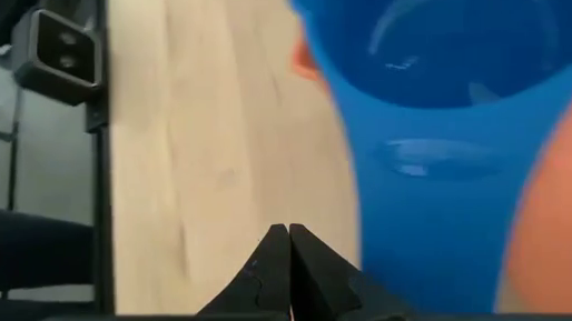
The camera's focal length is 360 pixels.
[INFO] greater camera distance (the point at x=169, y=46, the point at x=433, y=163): the point at x=169, y=46
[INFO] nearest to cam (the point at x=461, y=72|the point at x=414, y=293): the point at x=414, y=293
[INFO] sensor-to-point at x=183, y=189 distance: 0.195 m
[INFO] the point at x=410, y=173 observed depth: 0.090 m
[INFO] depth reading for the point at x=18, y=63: 0.205 m
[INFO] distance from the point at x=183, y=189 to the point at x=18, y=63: 0.128 m
